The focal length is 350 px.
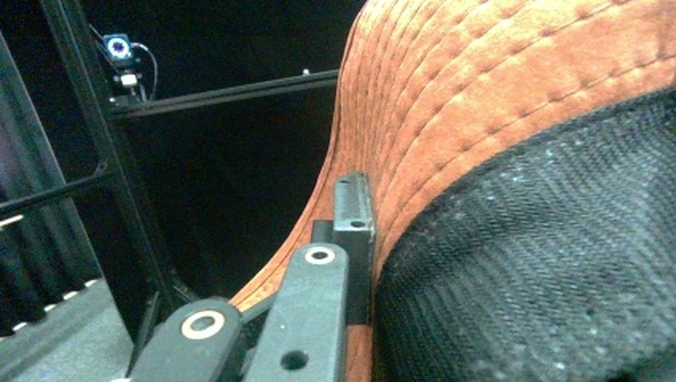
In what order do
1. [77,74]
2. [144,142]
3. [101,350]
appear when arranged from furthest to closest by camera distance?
[101,350]
[144,142]
[77,74]

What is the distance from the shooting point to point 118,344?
1.554 m

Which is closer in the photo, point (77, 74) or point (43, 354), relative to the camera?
point (77, 74)

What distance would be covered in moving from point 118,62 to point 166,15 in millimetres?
227

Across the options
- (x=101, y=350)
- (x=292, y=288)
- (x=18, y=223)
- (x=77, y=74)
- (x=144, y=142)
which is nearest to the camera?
(x=292, y=288)

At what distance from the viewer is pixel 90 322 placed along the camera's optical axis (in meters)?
1.768

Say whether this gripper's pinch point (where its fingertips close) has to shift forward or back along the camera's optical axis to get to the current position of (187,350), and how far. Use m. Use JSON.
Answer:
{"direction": "back", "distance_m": 0.056}

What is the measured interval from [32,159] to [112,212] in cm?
99.0

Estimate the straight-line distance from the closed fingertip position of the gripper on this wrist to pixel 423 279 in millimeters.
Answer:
46

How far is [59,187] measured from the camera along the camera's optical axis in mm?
1067

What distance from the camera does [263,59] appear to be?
47.79 inches

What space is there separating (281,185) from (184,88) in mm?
489

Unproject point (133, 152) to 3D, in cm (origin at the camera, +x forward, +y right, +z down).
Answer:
(124.4, -74.1, -14.3)

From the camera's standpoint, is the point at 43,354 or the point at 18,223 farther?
the point at 18,223

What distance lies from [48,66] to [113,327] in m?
1.271

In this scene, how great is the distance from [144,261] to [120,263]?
78 millimetres

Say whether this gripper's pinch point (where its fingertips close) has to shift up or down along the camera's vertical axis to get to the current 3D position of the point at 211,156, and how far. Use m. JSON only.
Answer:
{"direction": "up", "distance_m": 0.137}

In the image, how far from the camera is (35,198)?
1.011 m

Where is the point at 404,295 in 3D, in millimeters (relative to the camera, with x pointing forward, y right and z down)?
(74, 14, 22)

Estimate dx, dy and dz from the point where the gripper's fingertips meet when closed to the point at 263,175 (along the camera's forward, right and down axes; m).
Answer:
(1.197, -0.290, -0.067)

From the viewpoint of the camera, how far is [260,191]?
1337mm

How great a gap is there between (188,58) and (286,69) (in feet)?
1.116

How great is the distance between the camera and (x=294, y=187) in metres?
1.321

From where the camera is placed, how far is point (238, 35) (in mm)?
1188

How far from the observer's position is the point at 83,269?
83.76 inches

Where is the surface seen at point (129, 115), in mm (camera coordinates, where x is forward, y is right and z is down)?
(1133, -686, -251)
